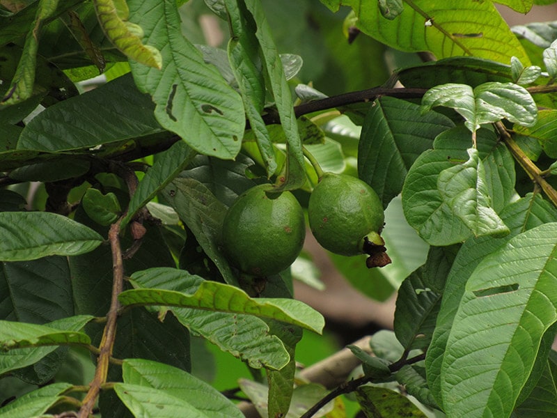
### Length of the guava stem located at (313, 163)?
Probably 1.9 cm.

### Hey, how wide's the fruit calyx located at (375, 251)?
It measures about 1.1 cm.

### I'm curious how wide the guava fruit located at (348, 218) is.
Roughly 3.8 cm.

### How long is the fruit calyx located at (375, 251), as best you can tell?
Probably 1.8 cm.

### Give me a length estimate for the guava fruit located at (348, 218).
Around 5.5 cm long.

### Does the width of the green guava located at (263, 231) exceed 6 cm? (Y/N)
N

